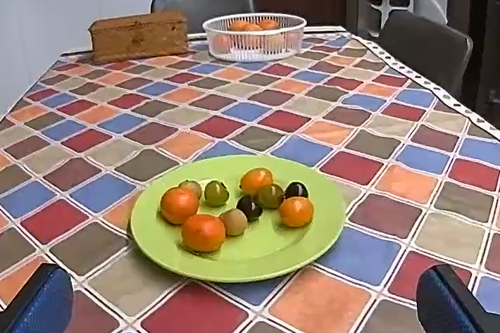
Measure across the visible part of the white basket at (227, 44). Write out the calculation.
Physical span ≈ 22.8 cm
Edges: (207, 36), (302, 36)
Span in the image = 302 − 207 = 95 px
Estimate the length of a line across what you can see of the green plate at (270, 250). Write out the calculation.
Physical span ≈ 21.7 cm
Edges: (130, 218), (344, 218)
Span in the image = 344 − 130 = 214 px
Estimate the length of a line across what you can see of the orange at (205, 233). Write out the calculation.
Physical span ≈ 4.1 cm
Edges: (181, 233), (225, 233)
Span in the image = 225 − 181 = 44 px
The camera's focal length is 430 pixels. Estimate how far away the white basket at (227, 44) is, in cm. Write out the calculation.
Depth = focal length × physical span ÷ span in the image = 430 × 22.8 ÷ 95 = 103.2 cm
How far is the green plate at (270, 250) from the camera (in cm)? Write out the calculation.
Depth = focal length × physical span ÷ span in the image = 430 × 21.7 ÷ 214 = 43.6 cm
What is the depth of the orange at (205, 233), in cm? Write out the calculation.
Depth = focal length × physical span ÷ span in the image = 430 × 4.1 ÷ 44 = 40.1 cm
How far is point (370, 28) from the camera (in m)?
2.39
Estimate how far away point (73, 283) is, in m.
0.37
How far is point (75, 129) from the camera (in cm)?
69.6
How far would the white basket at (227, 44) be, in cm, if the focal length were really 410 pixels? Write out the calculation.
Depth = focal length × physical span ÷ span in the image = 410 × 22.8 ÷ 95 = 98.4 cm
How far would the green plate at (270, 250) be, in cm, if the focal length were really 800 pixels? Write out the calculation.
Depth = focal length × physical span ÷ span in the image = 800 × 21.7 ÷ 214 = 81.1 cm
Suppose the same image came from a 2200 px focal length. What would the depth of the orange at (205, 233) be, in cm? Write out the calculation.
Depth = focal length × physical span ÷ span in the image = 2200 × 4.1 ÷ 44 = 205.0 cm
